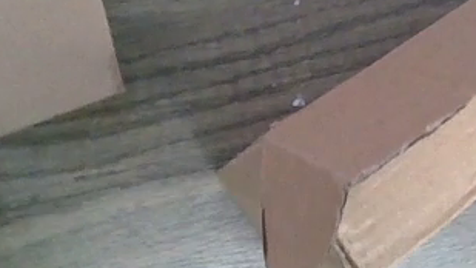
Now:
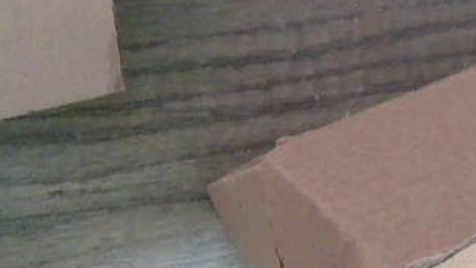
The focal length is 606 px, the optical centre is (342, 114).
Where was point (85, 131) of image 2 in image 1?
[96, 128]
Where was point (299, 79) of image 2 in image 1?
[258, 72]
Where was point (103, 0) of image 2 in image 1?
[102, 26]
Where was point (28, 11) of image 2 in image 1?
[45, 41]
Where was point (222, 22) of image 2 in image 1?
[193, 34]
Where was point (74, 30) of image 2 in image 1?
[82, 50]
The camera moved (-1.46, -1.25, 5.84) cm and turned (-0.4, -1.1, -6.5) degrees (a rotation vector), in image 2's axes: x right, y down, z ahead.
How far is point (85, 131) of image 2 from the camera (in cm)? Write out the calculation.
Same point in image 1: (96, 128)
Lens distortion: small
Corrected for the turn = (96, 128) rotated by (0.4, 1.1, 6.5) degrees = (110, 97)
Parallax in y = 97 - 131 = -34 px
Pixels from centre = 97 - 114 = -17 px
Depth = (focal length * move down - pixels from centre * move ahead) / parallax = (606 * (-1.25) - (-17) * 5.84) / (-34) = (-757.5 - (-99.28)) / (-34) = -658.22 / (-34) = 19.4 cm
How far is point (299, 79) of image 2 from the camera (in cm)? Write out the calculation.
Same point in image 1: (258, 72)
Lens distortion: small
Corrected for the turn = (258, 72) rotated by (0.4, 1.1, 6.5) degrees = (275, 59)
Parallax in x = 275 - 299 = -24 px
Pixels from centre = 275 - 342 = -67 px
Depth = (focal length * move right - pixels from centre * move ahead) / parallax = (606 * (-1.46) - (-67) * 5.84) / (-24) = (-884.76 - (-391.28)) / (-24) = -493.48 / (-24) = 20.6 cm
